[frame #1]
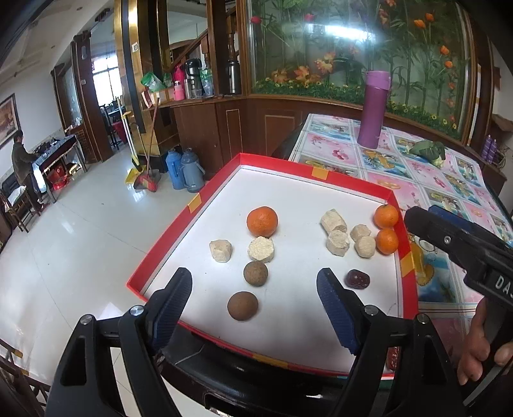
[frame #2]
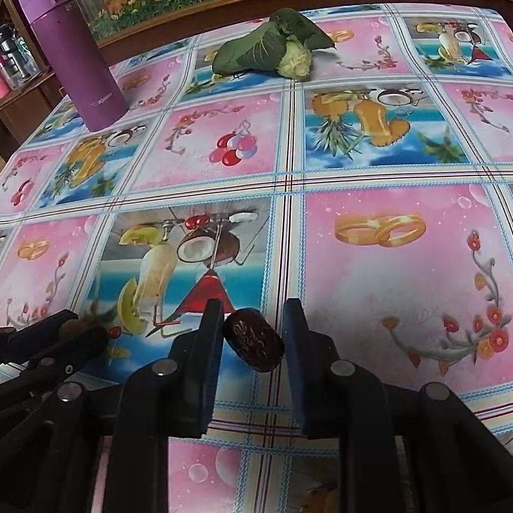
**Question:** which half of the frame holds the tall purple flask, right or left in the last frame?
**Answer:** left

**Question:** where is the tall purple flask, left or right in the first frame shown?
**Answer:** right

